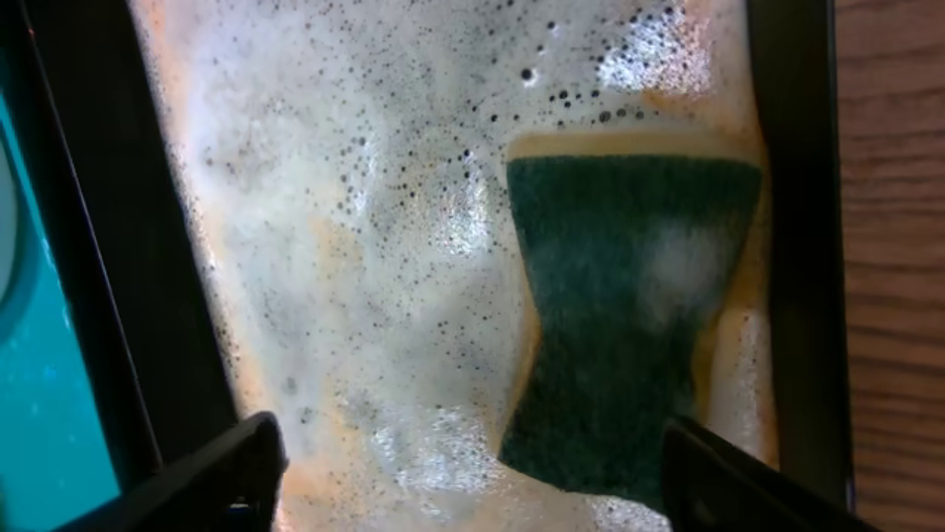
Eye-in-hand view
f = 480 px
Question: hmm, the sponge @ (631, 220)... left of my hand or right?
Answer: right

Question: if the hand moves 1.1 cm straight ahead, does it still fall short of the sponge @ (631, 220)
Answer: yep

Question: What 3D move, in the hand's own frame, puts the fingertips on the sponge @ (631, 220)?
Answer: right 3.6 cm / up 3.6 cm / forward 2.8 cm

